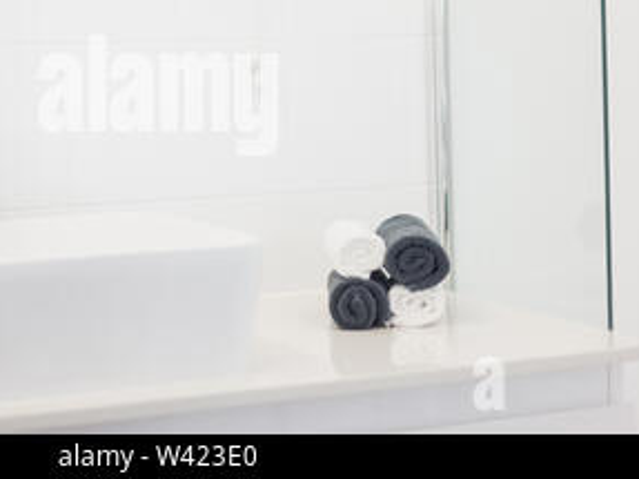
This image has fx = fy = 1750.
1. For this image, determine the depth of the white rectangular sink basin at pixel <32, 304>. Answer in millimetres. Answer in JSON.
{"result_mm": 2074}
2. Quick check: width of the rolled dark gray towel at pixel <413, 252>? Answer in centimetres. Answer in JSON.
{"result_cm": 10.9}
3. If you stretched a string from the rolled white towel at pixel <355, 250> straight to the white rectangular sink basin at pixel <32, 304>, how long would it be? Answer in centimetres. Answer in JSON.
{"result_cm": 57.1}
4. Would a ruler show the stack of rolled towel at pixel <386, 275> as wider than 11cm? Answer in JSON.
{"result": true}
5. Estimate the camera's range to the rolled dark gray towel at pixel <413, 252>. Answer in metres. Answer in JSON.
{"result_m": 2.416}
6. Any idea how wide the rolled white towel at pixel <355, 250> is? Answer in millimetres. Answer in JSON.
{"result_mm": 91}
